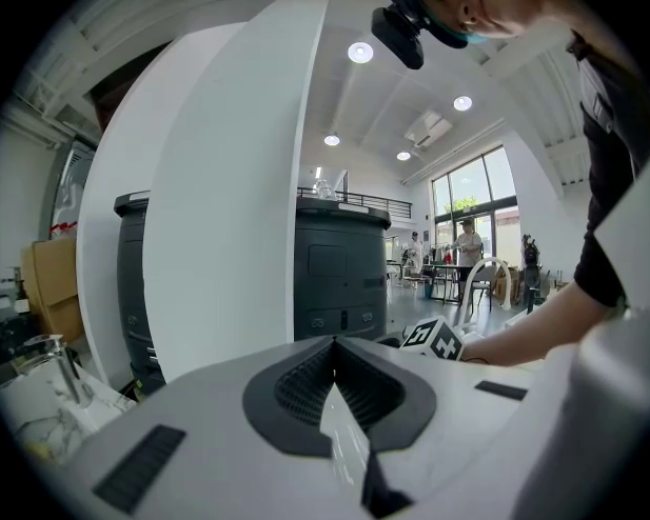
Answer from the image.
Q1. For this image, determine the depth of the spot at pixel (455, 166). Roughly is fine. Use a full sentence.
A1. From the look of it, the spot at pixel (455, 166) is 3.8m from the camera.

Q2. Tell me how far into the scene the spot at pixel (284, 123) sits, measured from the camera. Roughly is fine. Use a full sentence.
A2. Relative to the camera, the spot at pixel (284, 123) sits at a depth of 0.2m.

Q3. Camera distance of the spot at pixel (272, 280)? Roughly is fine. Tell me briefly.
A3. The depth of the spot at pixel (272, 280) is 0.2m.

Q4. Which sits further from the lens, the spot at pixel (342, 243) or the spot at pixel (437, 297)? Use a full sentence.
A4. Between the spot at pixel (437, 297) and the spot at pixel (342, 243), the one lying at greater depth is the spot at pixel (437, 297).

